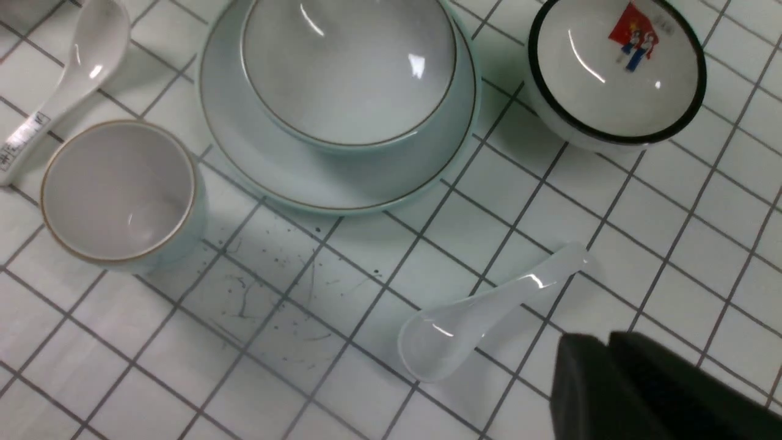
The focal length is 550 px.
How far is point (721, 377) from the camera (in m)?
0.38
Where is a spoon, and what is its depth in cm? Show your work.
Location: (489, 306)
Edges: (403, 364), (577, 243)
Size in pixels = √((577 − 403)² + (364 − 243)²) = 212 px
Real size ≈ 14.7 cm
Distance = focal length × real size ÷ size in pixels = 550 × 14.7 ÷ 212 = 38.1 cm
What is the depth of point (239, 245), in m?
0.35
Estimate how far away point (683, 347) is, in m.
0.38
